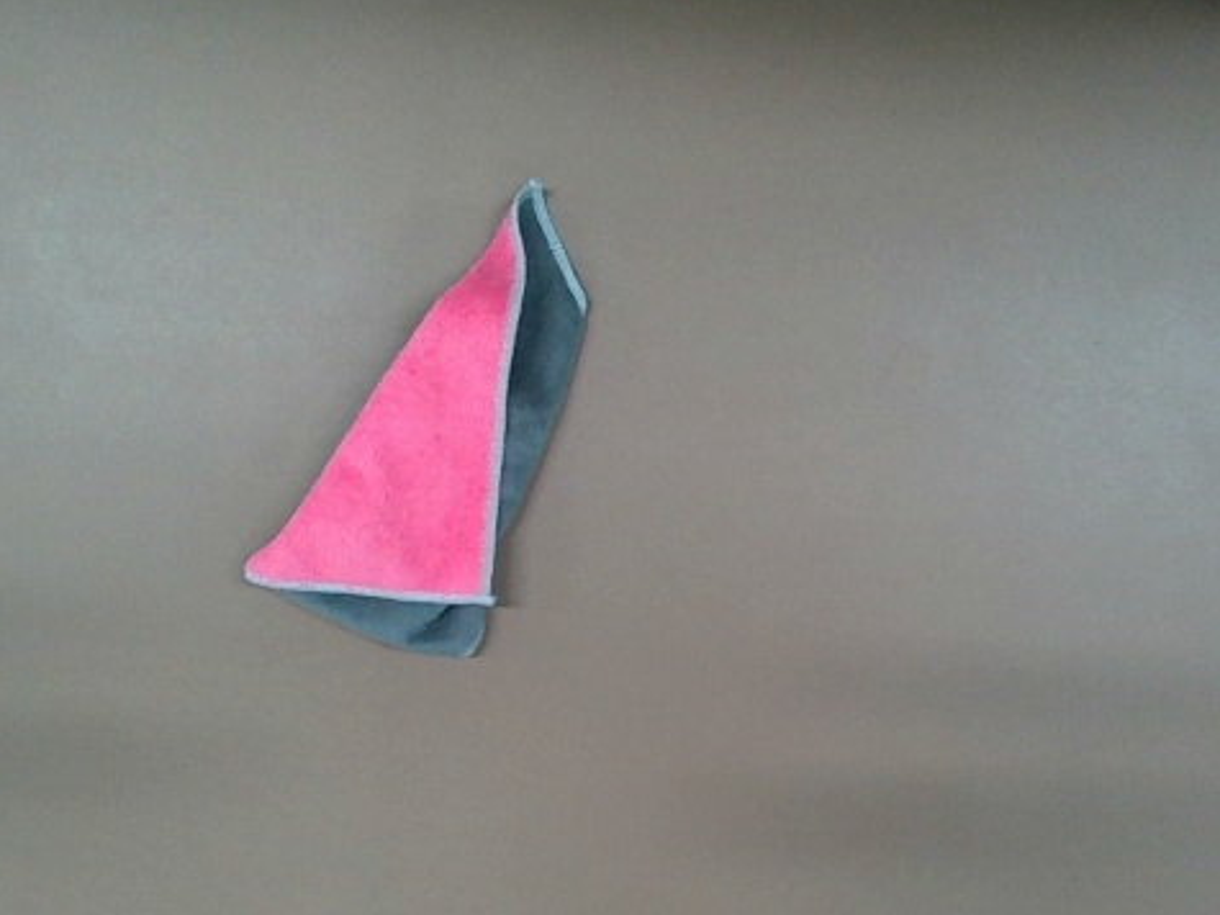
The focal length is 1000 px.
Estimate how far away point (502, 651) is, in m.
0.572
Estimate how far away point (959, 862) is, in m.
0.599
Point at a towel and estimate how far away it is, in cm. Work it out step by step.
Pixel: (389, 543)
Edges: (347, 625), (584, 298)
Size in the image = sqrt((584 - 347)**2 + (625 - 298)**2) = 404 px
Real size ~ 22.4 cm
Distance = focal length * real size / size in the image = 1000 * 22.4 / 404 = 55.4 cm
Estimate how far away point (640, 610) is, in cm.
57.0
